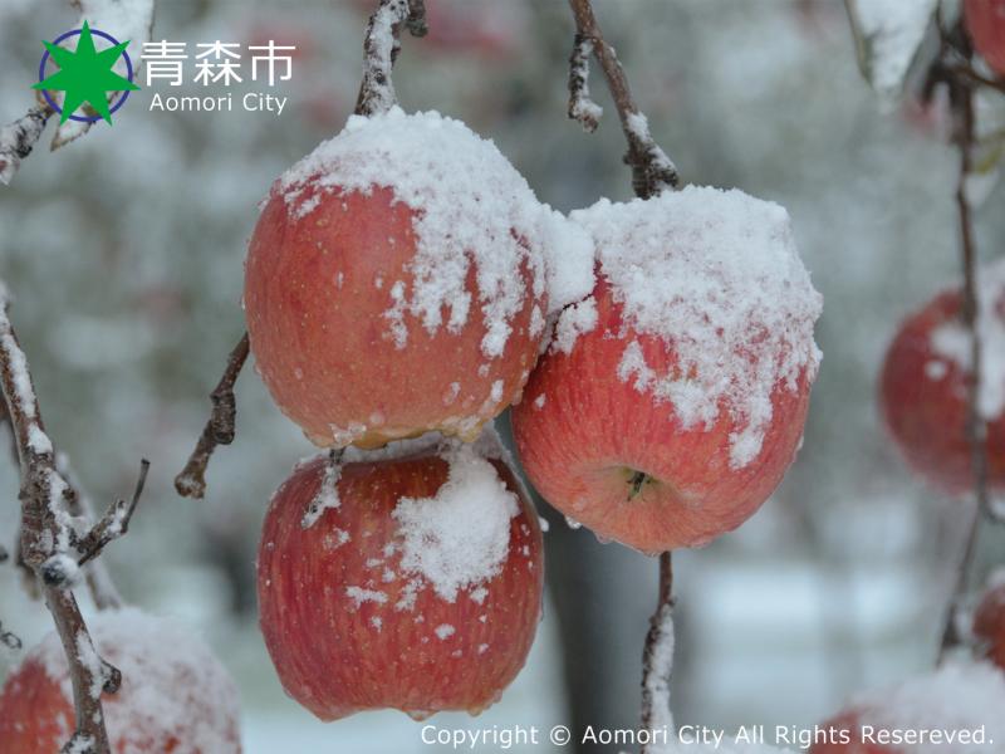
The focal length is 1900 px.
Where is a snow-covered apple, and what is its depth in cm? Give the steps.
Position in the image: (673, 371)
Endpoints: (613, 537), (739, 192)
Size in the image = √((739 - 613)² + (537 - 192)²) = 367 px
Physical size ≈ 10.0 cm
Distance from the camera = focal length · physical size / size in the image = 1900 · 10.0 / 367 = 51.8 cm
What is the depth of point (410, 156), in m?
0.50
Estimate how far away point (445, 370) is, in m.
0.50
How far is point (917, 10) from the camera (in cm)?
56.6
